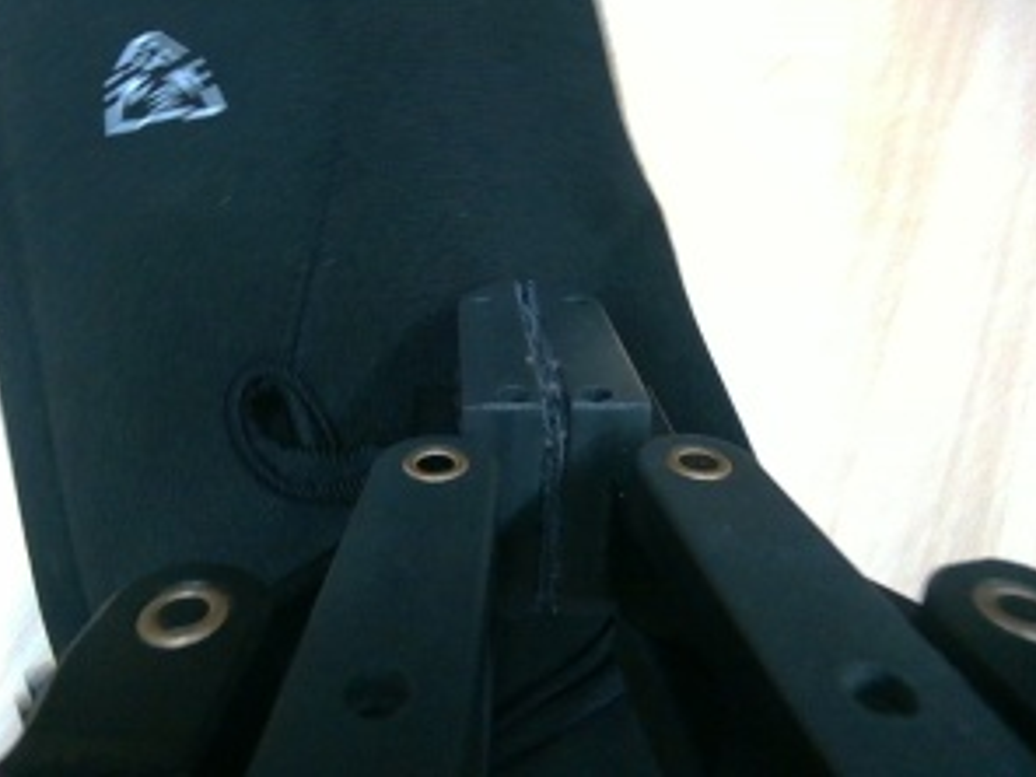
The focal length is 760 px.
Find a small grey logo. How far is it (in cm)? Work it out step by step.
Position in the image: (162, 89)
Opposite edges: (105, 89), (204, 70)
Span in pixels = sqrt((204 - 105)**2 + (89 - 70)**2) = 101 px
Physical span ~ 2.0 cm
Depth = focal length * physical span / span in pixels = 760 * 2.0 / 101 = 15.0 cm
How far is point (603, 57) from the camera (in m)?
0.17
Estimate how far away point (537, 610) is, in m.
0.09
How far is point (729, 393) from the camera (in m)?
0.16
